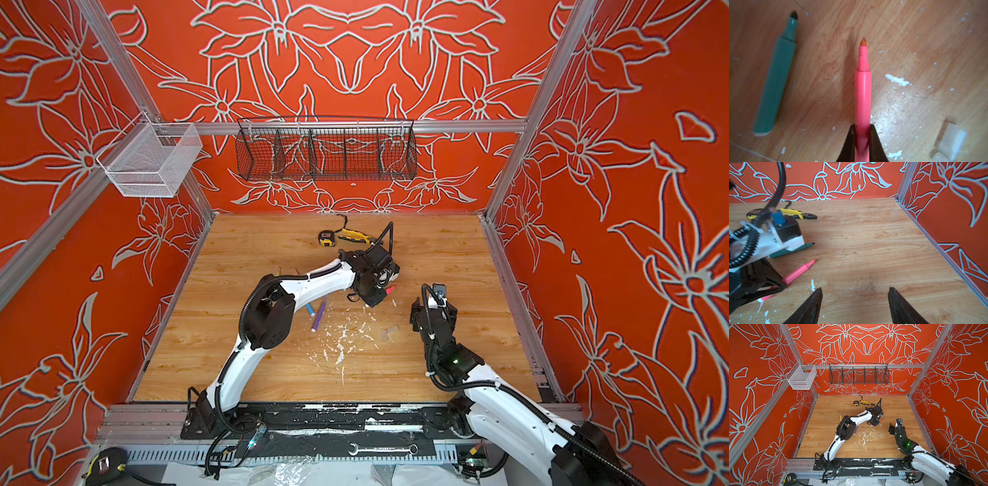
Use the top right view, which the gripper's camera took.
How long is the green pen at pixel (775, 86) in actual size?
approximately 126 mm
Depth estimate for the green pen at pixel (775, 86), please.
approximately 90 mm
